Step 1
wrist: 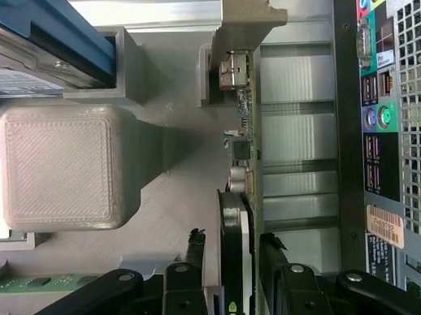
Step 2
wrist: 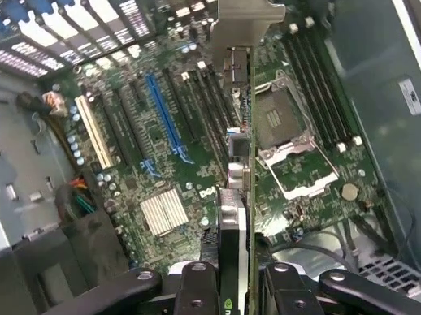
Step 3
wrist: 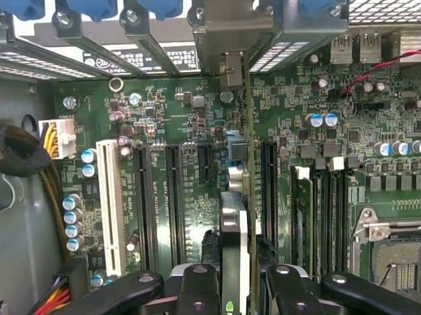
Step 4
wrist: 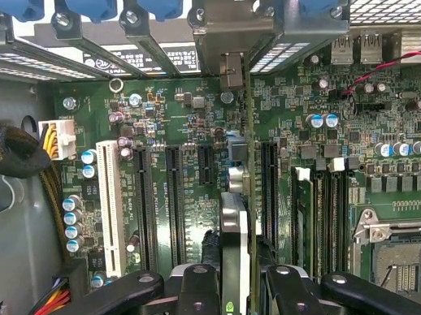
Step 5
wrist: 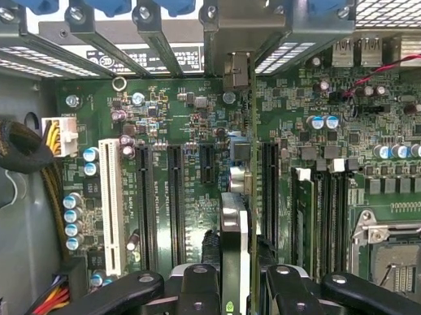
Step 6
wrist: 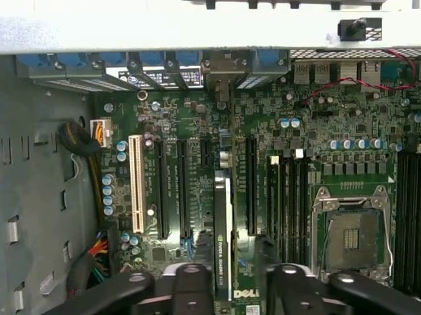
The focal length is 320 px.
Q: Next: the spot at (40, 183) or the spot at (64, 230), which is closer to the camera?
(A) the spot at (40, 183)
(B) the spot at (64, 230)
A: A
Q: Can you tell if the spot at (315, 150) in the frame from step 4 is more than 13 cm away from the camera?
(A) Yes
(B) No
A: A
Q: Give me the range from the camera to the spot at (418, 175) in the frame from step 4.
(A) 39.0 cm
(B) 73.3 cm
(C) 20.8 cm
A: C
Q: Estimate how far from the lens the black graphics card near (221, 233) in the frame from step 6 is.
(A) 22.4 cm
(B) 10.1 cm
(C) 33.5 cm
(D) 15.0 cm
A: A
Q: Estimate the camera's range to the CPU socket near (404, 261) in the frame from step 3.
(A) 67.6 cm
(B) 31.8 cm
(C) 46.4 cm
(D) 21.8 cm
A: D
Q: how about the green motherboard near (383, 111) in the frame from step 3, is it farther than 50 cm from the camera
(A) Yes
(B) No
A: B
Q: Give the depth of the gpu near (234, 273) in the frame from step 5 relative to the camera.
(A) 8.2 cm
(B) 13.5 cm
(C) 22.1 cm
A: B
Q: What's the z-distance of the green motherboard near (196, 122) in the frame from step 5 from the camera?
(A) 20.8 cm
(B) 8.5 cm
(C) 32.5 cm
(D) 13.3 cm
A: A
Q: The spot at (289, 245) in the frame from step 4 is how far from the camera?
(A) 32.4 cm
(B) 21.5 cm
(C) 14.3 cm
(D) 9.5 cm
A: B
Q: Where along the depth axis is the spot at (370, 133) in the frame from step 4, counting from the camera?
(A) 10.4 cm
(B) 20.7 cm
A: B
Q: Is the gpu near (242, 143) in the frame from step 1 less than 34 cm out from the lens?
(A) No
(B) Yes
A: B
